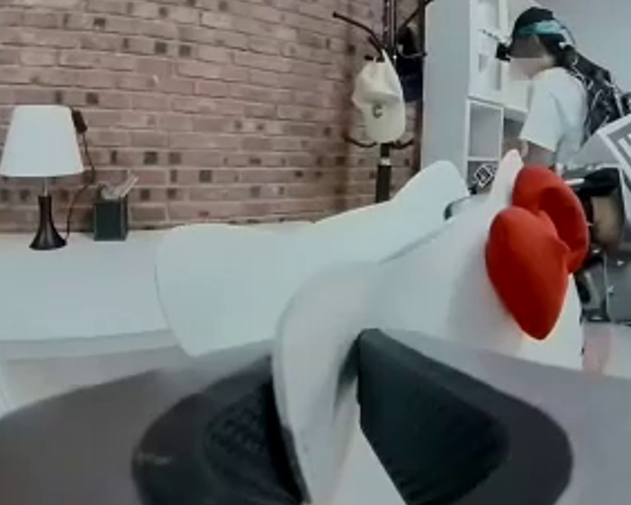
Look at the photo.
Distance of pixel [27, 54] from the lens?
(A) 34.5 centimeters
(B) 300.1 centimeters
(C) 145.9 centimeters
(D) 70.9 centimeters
D

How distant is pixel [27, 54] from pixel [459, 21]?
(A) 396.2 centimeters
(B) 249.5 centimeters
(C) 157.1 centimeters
C

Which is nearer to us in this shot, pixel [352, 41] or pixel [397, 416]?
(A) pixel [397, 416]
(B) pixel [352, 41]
A

